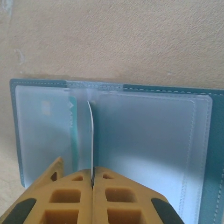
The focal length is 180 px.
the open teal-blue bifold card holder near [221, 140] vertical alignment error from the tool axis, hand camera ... up: 2 centimetres
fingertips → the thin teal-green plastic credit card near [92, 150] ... 3 centimetres
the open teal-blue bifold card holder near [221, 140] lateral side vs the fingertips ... right
